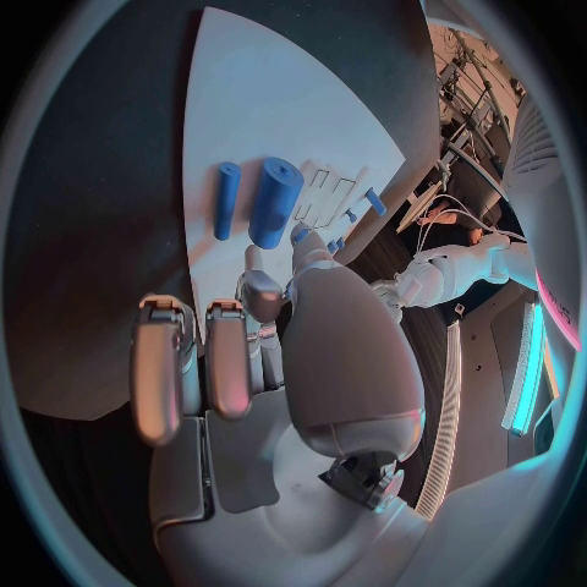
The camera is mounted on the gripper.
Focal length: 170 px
Q1. What's the spatial distance between the thick cylinder at column 274, row 202 and the spot at column 335, row 248? [millimetres] Use a full sentence.
A1. Taking depth into account, the thick cylinder at column 274, row 202 and the spot at column 335, row 248 are 240 mm apart.

